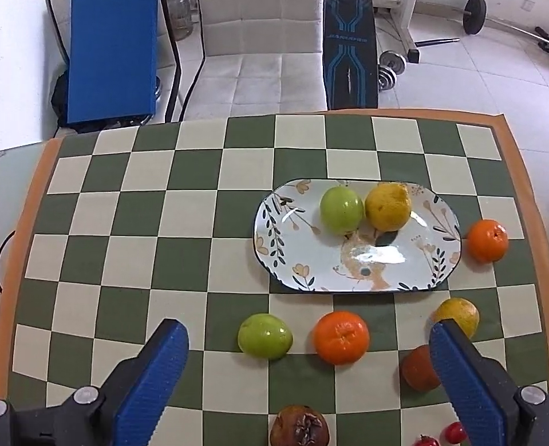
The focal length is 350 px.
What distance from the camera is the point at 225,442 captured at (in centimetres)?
35.1

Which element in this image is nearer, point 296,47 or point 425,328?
point 425,328

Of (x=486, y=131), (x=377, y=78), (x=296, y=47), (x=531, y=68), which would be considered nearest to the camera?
(x=486, y=131)

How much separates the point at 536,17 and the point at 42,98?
3.00 meters

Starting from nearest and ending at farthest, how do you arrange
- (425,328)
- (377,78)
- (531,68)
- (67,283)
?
(425,328)
(67,283)
(377,78)
(531,68)

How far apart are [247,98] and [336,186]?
0.65m

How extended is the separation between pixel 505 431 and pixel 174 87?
1.17 metres

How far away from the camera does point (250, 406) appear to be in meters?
0.37

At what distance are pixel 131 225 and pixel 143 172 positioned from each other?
92mm

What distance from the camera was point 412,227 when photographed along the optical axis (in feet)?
1.48

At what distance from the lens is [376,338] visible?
398 millimetres

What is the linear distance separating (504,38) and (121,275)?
2691mm

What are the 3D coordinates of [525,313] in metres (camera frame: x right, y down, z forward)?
(0.353, 0.130, 0.393)

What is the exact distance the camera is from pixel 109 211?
1.610 ft

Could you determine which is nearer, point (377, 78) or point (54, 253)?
point (54, 253)

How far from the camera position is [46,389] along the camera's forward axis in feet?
1.23

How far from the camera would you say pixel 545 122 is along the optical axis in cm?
148.5

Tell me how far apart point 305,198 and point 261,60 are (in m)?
0.77

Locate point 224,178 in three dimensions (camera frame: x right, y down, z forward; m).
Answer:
(-0.073, -0.065, 0.506)

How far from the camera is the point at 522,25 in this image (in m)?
1.82

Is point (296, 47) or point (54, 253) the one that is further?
point (296, 47)

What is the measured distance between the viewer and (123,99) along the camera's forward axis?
0.91m

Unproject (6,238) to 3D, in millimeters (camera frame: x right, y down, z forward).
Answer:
(-470, 25, 480)
